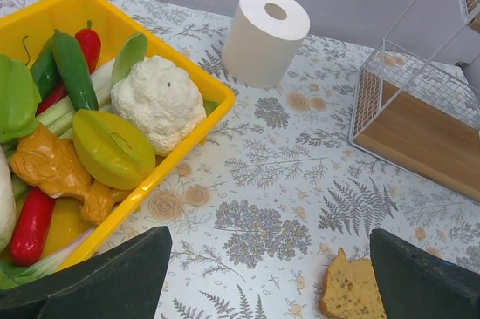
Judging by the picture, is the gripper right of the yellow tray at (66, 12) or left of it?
right
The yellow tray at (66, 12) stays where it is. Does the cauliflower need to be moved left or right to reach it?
left
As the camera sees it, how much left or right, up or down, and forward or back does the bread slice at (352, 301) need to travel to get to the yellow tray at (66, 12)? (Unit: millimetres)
351 millimeters left / 355 millimeters up / 4 millimeters forward
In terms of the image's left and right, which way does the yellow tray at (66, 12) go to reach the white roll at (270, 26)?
right
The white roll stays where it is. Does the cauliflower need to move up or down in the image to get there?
up
